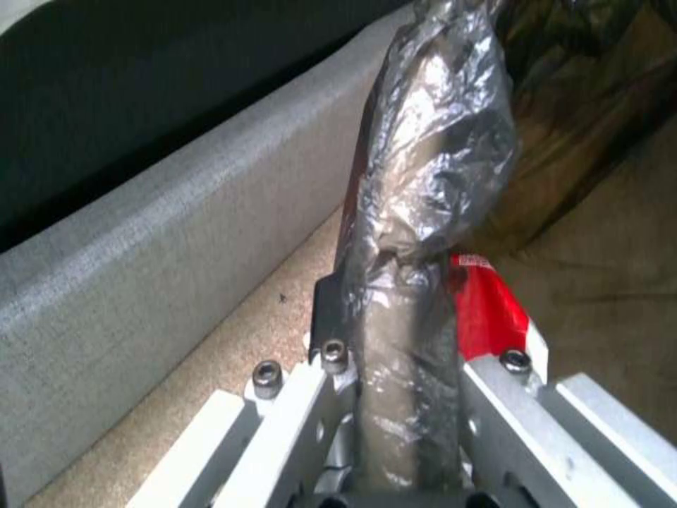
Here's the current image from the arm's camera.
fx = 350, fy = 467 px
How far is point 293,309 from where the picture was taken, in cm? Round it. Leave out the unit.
45
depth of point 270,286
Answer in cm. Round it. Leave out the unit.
46
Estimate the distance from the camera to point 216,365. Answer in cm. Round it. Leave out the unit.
40
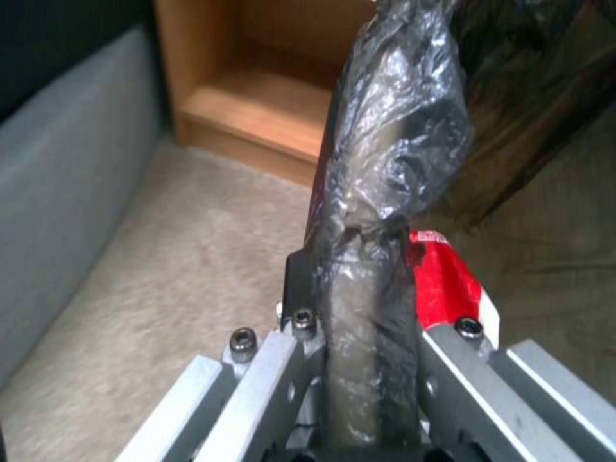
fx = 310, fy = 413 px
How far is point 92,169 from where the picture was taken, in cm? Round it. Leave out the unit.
42
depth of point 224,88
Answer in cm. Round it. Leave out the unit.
65
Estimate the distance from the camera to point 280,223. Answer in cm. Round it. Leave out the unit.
57
